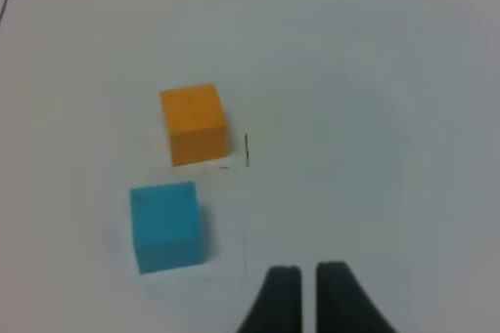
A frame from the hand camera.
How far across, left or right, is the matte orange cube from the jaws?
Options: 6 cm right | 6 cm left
6 cm left
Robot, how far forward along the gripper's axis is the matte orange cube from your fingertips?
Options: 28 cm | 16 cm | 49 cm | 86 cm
28 cm
